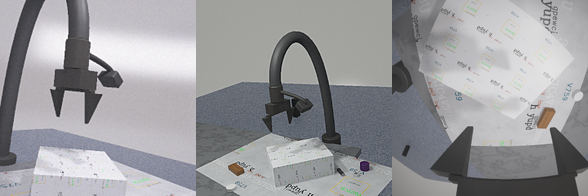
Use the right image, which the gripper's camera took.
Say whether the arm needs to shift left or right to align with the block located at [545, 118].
right
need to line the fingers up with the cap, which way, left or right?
right
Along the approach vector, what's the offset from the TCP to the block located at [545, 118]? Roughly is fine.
154 mm
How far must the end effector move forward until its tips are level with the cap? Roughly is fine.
165 mm
